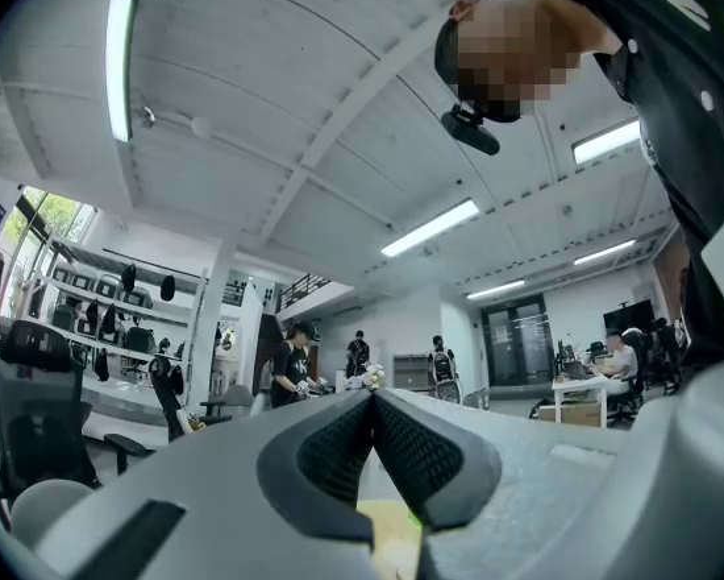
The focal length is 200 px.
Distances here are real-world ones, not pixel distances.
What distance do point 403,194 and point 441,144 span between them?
698 millimetres

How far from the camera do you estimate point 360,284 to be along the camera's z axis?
400.3 centimetres

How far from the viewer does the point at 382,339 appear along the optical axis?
4.83 metres

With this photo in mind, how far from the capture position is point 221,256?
2.49 meters

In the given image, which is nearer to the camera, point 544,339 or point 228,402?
point 228,402

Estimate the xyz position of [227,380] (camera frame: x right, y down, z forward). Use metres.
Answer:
(-3.321, 2.200, 4.178)

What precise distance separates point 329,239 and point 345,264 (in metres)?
0.81

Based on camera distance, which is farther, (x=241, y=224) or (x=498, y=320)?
(x=498, y=320)

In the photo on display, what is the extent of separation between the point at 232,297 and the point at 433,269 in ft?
29.36

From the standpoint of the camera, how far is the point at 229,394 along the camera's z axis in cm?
218.7

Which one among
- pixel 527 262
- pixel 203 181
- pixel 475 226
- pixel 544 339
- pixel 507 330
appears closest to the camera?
pixel 203 181

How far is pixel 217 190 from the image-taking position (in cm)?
198.0

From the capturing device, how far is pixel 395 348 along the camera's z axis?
4.49 meters

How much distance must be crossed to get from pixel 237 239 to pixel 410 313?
11.987ft

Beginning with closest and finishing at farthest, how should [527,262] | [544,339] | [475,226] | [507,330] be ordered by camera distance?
[475,226]
[527,262]
[544,339]
[507,330]

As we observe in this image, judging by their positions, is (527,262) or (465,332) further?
(465,332)

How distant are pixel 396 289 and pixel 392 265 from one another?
3.504 ft

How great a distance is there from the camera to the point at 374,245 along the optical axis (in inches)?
122.37

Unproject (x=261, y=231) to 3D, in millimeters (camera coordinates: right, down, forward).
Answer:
(-1511, -871, 2768)

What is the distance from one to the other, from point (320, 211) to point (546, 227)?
3.39 m

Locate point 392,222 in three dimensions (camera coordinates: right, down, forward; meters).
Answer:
(0.382, -0.854, 2.403)

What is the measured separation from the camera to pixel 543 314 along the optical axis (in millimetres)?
4198

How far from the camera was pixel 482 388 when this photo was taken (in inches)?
188.84
